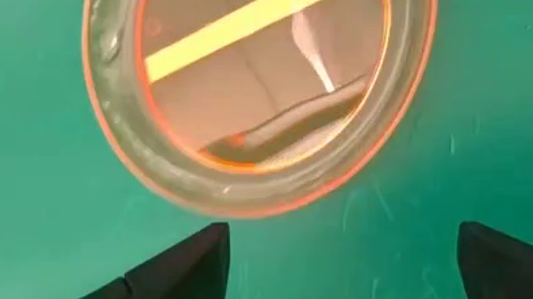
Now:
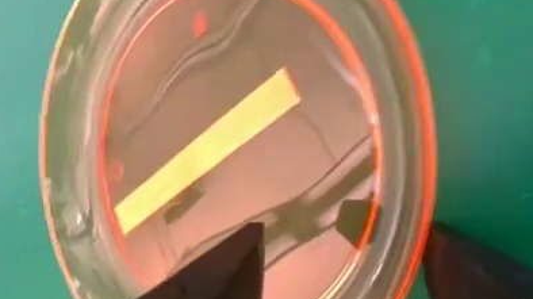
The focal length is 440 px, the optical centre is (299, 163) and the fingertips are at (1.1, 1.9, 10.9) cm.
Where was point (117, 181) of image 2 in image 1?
[151, 36]
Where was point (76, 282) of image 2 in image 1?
[103, 101]
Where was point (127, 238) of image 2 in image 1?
[152, 87]
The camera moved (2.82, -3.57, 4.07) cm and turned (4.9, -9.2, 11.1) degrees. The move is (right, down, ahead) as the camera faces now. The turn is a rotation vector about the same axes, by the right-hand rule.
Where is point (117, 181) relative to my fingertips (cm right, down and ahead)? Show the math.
Match in image 1: (151, 36)
Lens distortion: small
With the camera's turn undone = (151, 36) rotated by (-4.9, 9.2, -11.1) degrees = (211, 102)
Shift in x = 211 - 117 = 94 px
Pixels from centre = 211 - 299 = -88 px
Depth = (focal length · move right - pixels from centre · move ahead) / shift = (440 · 2.82 - (-88) · 4.07) / 94 = (1240.8 - (-358.16)) / 94 = 1598.96 / 94 = 17.0 cm
Right of the camera = (x - centre x) · depth / focal length = (117 - 299) · 17.0 / 440 = -7.0 cm
Down from the camera = (y - centre y) · depth / focal length = (181 - 163) · 17.0 / 440 = 0.7 cm
From the fingertips = (right, down, depth) - fingertips = (-7.0, 0.7, 17.0) - (1.1, 1.9, 10.9) = (-8.1, -1.2, 6.1) cm
Between the fingers? no
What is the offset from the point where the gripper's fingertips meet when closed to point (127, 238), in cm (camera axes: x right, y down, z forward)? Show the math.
Match in image 1: (152, 87)
Lens distortion: small
With the camera's turn undone = (152, 87) rotated by (-4.9, 9.2, -11.1) degrees = (220, 149)
Shift in x = 220 - 127 = 93 px
Pixels from centre = 220 - 299 = -79 px
Depth = (focal length · move right - pixels from centre · move ahead) / shift = (440 · 2.82 - (-79) · 4.07) / 93 = (1240.8 - (-321.53)) / 93 = 1562.33 / 93 = 16.8 cm
Right of the camera = (x - centre x) · depth / focal length = (127 - 299) · 16.8 / 440 = -6.6 cm
Down from the camera = (y - centre y) · depth / focal length = (238 - 163) · 16.8 / 440 = 2.9 cm
From the fingertips = (right, down, depth) - fingertips = (-6.6, 2.9, 16.8) - (1.1, 1.9, 10.9) = (-7.7, 1.0, 5.9) cm
Between the fingers? no
